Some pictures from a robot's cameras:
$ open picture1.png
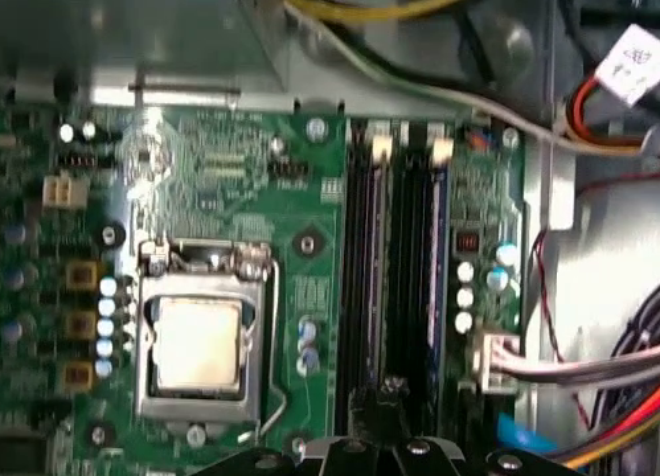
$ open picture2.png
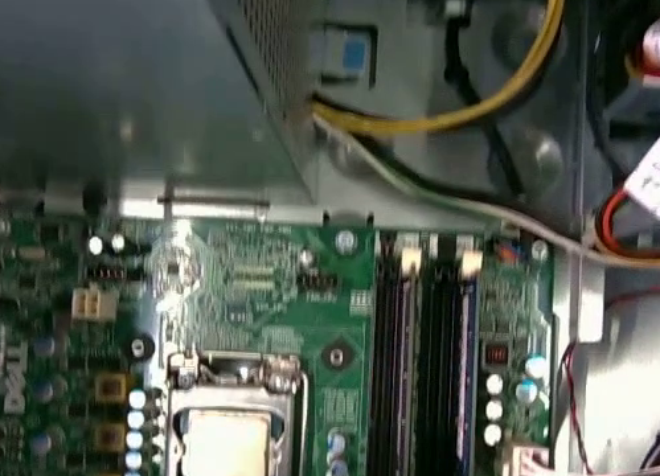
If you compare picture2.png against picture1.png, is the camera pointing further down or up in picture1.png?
down
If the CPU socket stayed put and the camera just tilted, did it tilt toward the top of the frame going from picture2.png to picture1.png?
no
